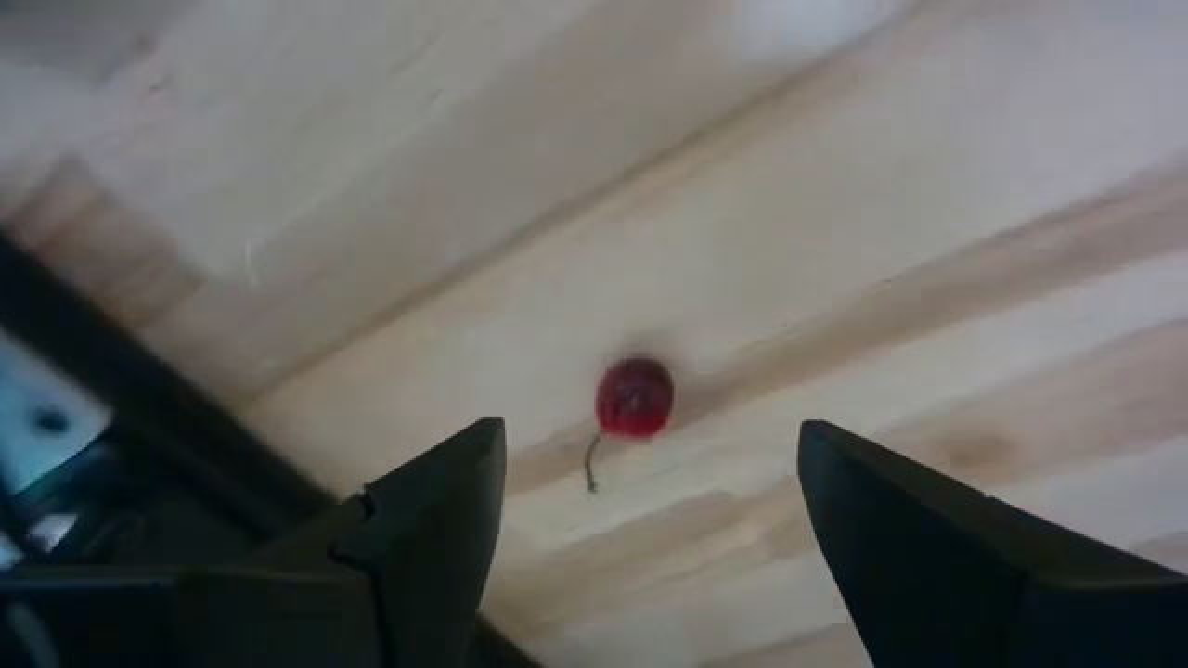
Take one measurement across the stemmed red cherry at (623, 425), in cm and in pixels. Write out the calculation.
Actual span ≈ 1.6 cm
Edge pixels: (596, 420), (658, 432)
Apparent span = √((658 − 596)² + (432 − 420)²) = 63 px
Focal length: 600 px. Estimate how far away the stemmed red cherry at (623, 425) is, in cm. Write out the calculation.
Depth = focal length × actual span / apparent span = 600 × 1.6 / 63 = 15.2 cm
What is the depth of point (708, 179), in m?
0.13
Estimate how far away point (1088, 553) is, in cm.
6.1
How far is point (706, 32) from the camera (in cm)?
11.5
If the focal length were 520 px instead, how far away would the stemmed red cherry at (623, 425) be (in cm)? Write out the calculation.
Depth = focal length × actual span / apparent span = 520 × 1.6 / 63 = 13.2 cm
